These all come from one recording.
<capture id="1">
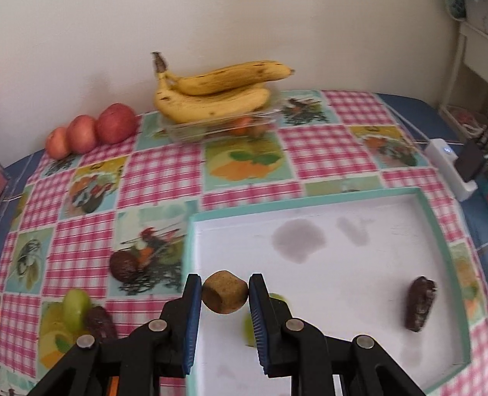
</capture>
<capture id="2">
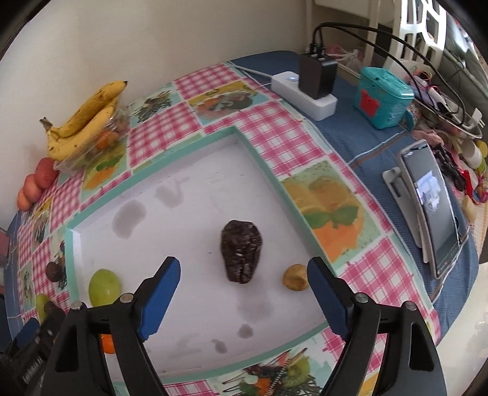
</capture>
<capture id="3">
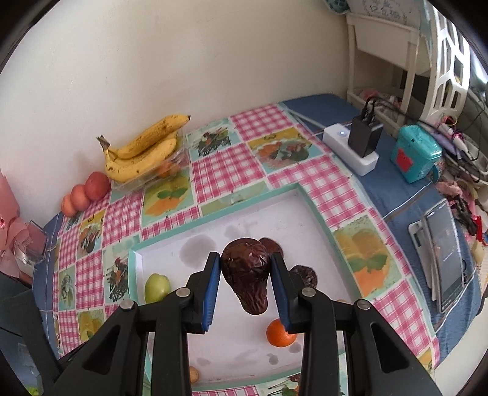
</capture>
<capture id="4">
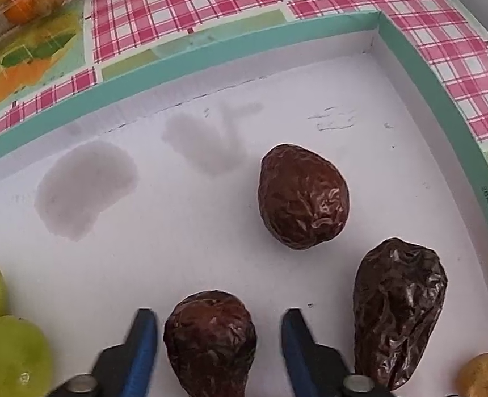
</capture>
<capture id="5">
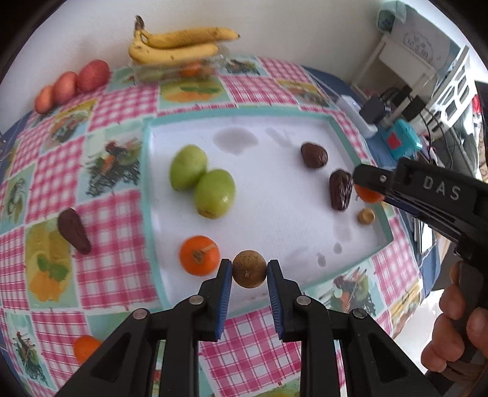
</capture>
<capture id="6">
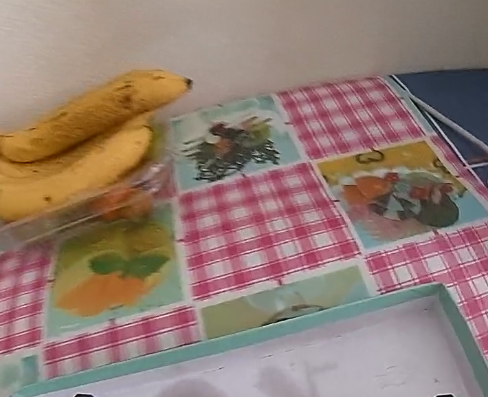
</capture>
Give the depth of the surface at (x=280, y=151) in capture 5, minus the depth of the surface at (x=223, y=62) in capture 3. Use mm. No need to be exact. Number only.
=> -87
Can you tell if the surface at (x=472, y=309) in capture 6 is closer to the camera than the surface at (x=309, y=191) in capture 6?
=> Yes
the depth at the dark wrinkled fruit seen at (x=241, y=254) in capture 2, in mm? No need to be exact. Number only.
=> 150
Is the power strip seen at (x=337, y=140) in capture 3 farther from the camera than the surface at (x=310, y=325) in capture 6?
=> Yes
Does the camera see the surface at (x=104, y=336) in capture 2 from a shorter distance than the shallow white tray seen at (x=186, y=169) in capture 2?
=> Yes
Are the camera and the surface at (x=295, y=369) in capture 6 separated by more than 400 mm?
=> No
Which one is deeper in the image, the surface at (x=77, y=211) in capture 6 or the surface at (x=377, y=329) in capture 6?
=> surface at (x=77, y=211) in capture 6
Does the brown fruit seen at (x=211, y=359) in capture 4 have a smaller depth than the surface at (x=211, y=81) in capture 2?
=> Yes
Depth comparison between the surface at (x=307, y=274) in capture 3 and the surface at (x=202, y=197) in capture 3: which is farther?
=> surface at (x=202, y=197) in capture 3
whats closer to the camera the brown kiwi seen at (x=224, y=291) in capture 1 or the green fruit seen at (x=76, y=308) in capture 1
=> brown kiwi
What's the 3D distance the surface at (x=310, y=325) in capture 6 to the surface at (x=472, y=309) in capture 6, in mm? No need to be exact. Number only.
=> 114
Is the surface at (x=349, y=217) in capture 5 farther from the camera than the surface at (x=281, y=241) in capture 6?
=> No
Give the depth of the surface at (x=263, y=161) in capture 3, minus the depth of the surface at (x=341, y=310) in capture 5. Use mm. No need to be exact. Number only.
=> 138
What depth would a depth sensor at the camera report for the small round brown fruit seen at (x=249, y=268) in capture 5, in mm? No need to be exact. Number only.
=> 117
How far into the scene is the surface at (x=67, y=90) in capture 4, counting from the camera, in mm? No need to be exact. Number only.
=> 180
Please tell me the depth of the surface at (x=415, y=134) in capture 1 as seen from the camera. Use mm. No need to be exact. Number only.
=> 350
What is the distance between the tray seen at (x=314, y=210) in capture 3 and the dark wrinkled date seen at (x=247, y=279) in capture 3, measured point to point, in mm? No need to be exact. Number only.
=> 162
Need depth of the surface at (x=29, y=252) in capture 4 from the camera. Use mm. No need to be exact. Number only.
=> 150
